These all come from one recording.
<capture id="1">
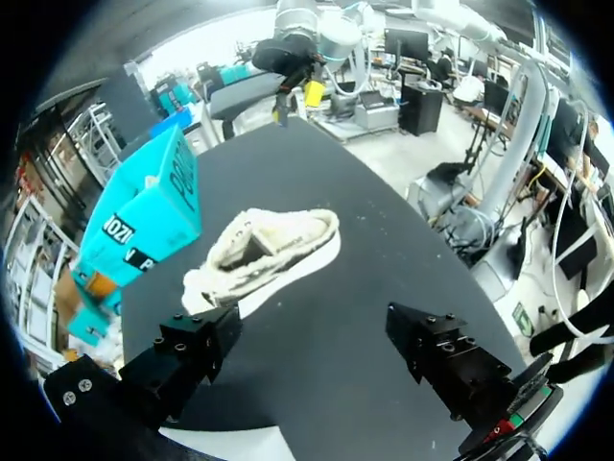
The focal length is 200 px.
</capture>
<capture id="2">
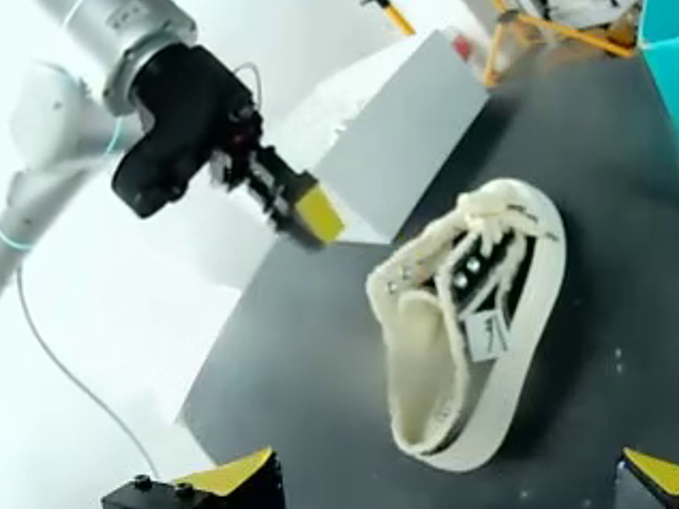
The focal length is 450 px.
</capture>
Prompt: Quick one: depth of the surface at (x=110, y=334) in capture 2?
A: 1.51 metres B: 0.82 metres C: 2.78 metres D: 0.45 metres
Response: A

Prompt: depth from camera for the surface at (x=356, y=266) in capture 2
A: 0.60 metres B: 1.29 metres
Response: A

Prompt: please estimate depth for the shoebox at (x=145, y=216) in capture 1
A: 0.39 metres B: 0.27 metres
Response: B

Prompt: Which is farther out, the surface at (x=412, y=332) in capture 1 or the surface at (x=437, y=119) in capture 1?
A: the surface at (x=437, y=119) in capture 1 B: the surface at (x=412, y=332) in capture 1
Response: A

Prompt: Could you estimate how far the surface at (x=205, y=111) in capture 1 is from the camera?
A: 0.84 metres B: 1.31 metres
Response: B

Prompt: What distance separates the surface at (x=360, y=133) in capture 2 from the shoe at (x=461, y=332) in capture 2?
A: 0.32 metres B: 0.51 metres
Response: A

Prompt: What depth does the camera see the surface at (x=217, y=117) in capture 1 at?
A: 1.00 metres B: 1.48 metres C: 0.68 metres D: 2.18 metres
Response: A

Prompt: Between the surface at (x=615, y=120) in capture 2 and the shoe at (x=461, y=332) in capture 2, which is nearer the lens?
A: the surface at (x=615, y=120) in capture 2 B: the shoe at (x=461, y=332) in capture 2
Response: B

